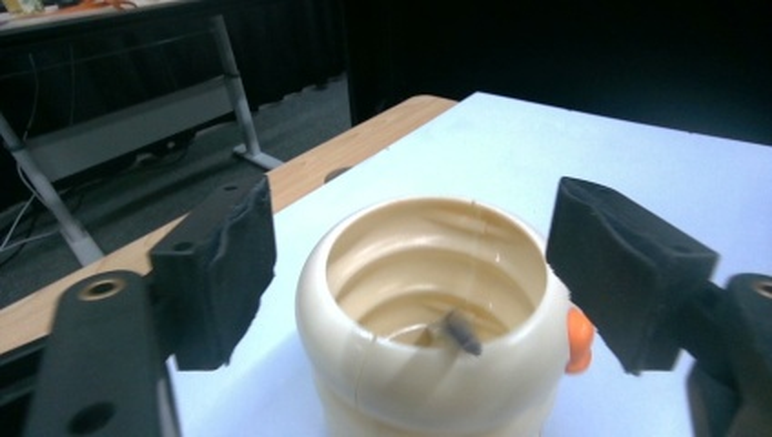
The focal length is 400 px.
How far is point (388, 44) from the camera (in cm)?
117.2
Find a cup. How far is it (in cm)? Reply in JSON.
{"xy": [426, 259], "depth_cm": 19.0}
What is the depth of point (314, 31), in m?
2.398
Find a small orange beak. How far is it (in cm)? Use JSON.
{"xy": [578, 328], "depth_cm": 12.5}
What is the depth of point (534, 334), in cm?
11.9
